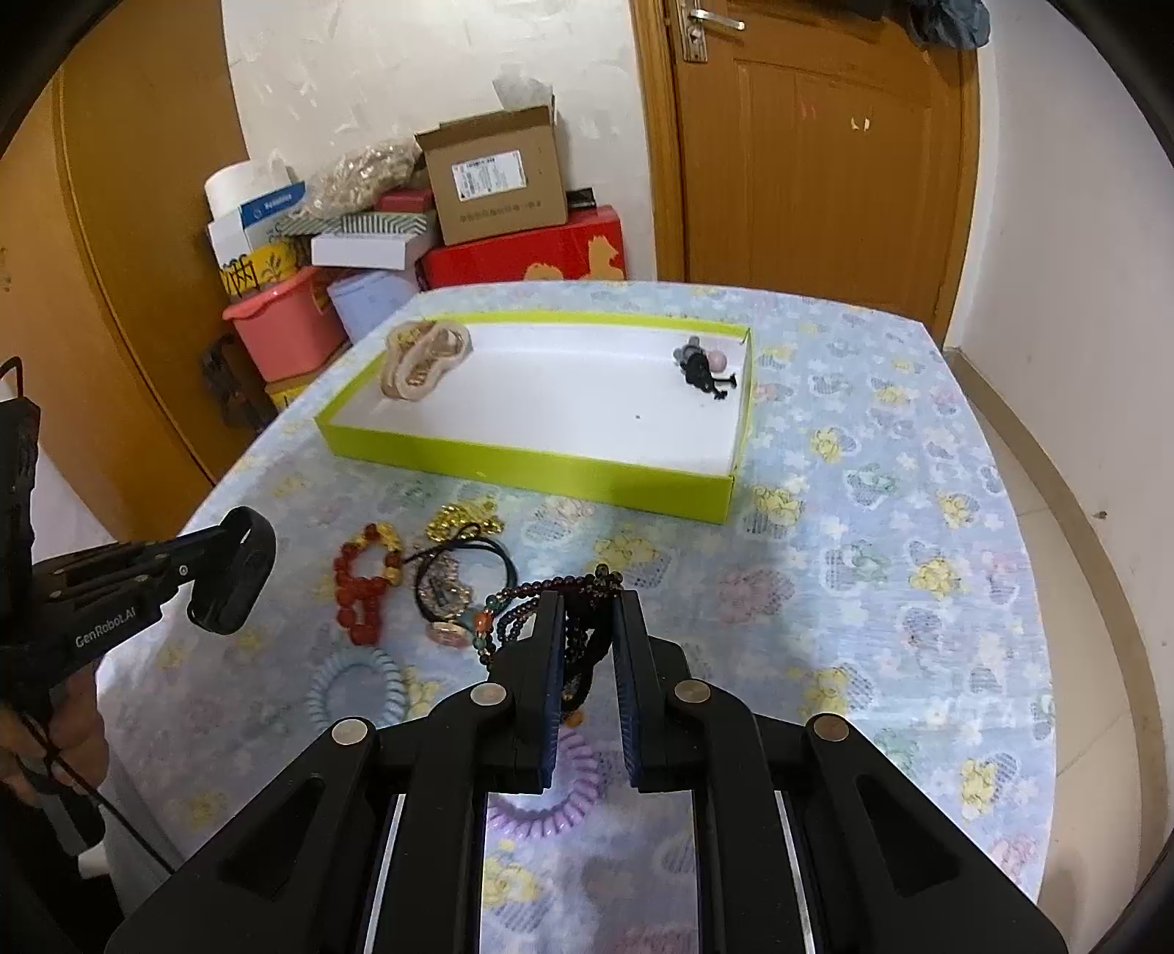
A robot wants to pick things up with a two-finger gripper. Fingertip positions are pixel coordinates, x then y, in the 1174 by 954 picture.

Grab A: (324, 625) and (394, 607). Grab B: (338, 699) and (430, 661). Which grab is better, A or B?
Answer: A

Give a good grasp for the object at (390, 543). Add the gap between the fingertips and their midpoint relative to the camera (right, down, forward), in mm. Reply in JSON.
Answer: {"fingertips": [[340, 660], [410, 517]], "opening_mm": 89, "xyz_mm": [-106, 47, 210]}

